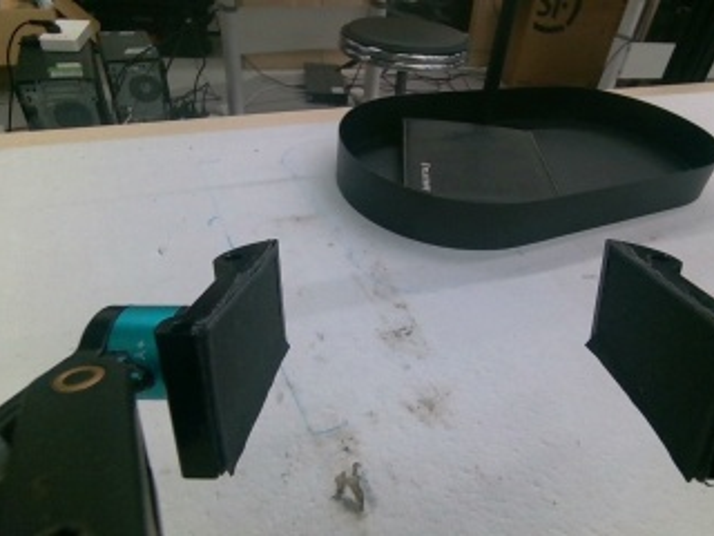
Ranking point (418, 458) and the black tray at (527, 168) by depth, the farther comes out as the black tray at (527, 168).
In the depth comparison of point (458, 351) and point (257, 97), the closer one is point (458, 351).
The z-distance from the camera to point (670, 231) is 0.292 m.
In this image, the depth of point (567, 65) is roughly 2.376 m.
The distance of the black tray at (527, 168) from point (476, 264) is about 0.099 m.
